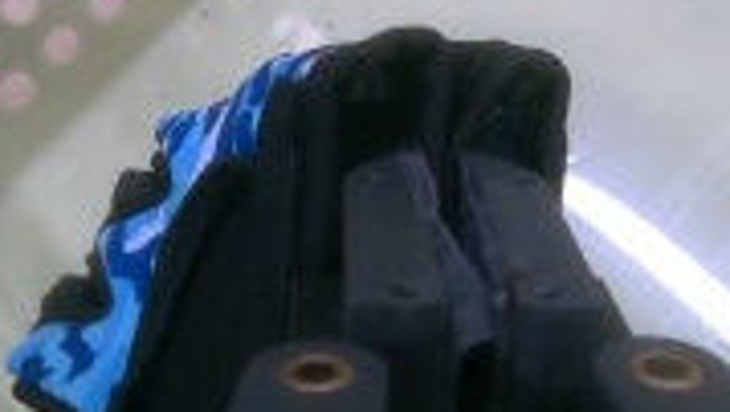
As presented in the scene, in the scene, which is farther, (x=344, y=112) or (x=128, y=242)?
(x=128, y=242)

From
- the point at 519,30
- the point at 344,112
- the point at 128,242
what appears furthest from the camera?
the point at 519,30

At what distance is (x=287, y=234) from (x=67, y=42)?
139 mm

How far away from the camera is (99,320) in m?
0.165

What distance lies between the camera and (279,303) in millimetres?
91

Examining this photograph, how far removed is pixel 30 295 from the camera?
0.206 m

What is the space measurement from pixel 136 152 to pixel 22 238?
34 millimetres

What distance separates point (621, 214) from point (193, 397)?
0.324ft

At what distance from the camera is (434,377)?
0.074m

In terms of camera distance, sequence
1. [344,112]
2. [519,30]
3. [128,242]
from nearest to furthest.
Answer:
[344,112] < [128,242] < [519,30]

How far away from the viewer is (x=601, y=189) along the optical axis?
6.96 inches

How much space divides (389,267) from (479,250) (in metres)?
0.012

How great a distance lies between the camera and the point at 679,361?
0.070m

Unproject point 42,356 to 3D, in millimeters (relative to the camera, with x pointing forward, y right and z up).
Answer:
(168, -61, -28)

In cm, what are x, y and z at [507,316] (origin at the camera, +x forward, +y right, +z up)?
(7.5, 1.2, -0.9)

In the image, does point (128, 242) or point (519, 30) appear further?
point (519, 30)

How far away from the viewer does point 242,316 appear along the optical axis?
0.102 meters

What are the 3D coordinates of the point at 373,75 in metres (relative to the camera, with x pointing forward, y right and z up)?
(0.090, 0.001, 0.013)

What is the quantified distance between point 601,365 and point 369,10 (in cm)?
15.4

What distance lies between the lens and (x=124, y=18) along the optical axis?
0.216 meters

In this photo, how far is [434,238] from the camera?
84 mm

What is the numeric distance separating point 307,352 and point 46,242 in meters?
0.158
